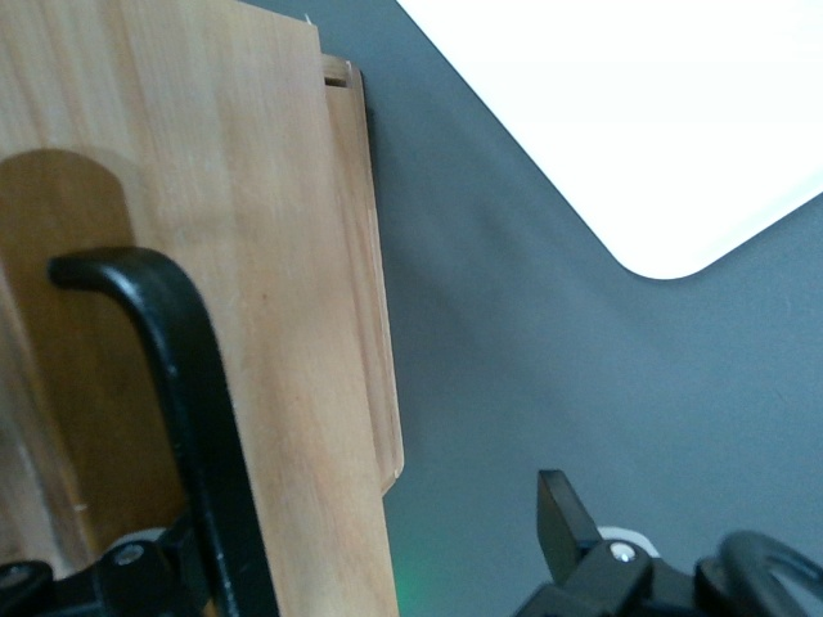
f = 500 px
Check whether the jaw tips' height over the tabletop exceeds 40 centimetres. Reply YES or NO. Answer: NO
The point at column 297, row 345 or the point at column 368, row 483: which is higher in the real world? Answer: the point at column 297, row 345
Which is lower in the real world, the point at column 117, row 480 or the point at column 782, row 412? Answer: the point at column 782, row 412
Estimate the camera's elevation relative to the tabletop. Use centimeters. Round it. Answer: 33 centimetres
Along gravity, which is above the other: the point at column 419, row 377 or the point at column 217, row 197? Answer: the point at column 217, row 197
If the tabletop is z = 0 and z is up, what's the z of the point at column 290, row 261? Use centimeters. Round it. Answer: 20 centimetres
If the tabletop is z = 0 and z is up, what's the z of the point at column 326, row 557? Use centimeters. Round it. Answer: 21 centimetres
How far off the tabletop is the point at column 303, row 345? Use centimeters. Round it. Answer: 20 centimetres
